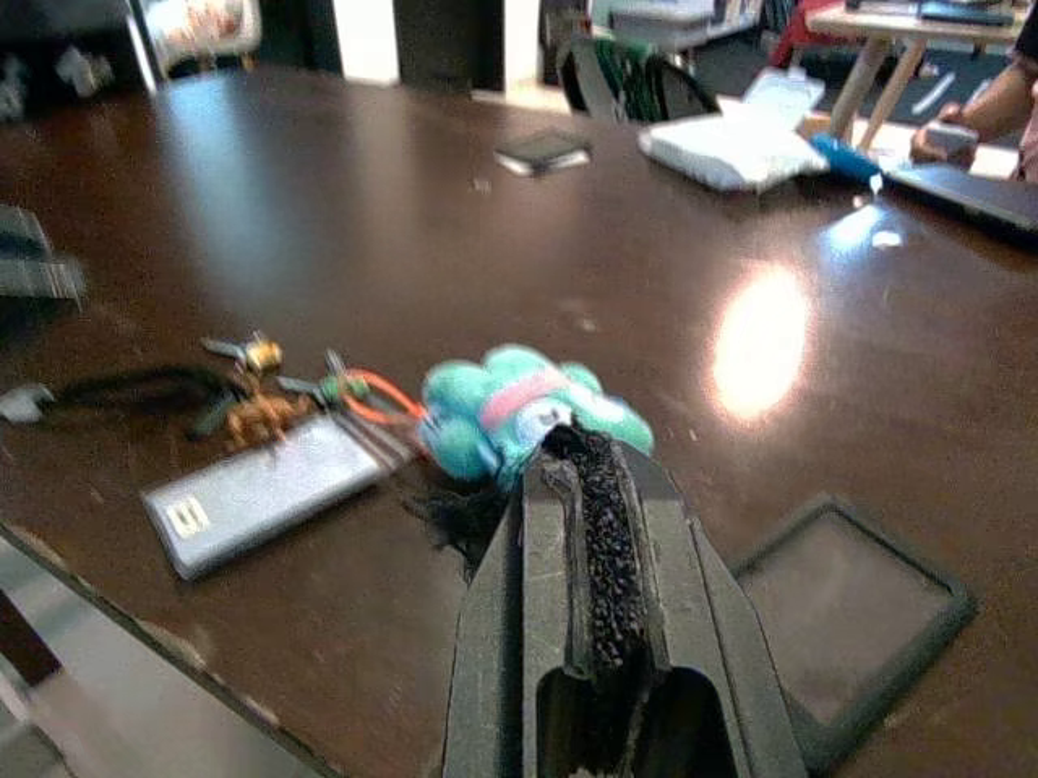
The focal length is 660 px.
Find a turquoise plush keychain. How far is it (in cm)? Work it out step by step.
Location: (495, 409)
Opposite edges: (422, 440), (602, 392)
Size in pixels = sqrt((602 - 422)^2 + (440 - 392)^2) = 186 px
Physical size: about 7.6 cm
Distance = focal length * physical size / size in pixels = 660 * 7.6 / 186 = 27.0 cm
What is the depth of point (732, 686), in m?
0.067
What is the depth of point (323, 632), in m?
0.223
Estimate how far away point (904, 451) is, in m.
0.293
